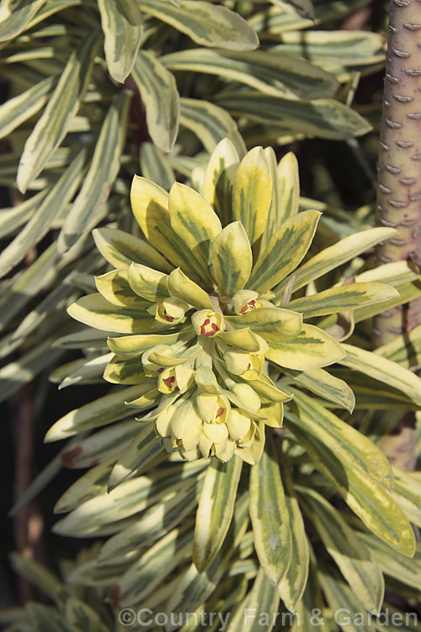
Report the point-to-point distance between the narrow lance-shaped leaf at (258, 72) and the leaf rosette at (215, 303). Report lengths in cm. A rough figure will do. Say it as you would aloud. -> ten centimetres
Could you tell me whether the leaf rosette at (215, 303) would fit into a gap 3.6 centimetres wide? Yes or no? -> no
The narrow lance-shaped leaf at (258, 72), length end to end? Report lengths in cm. A rough figure will do. Say it as you would aloud. -> five centimetres
What's nearer the camera in this picture, the leaf rosette at (215, 303) or the narrow lance-shaped leaf at (258, 72)? -> the leaf rosette
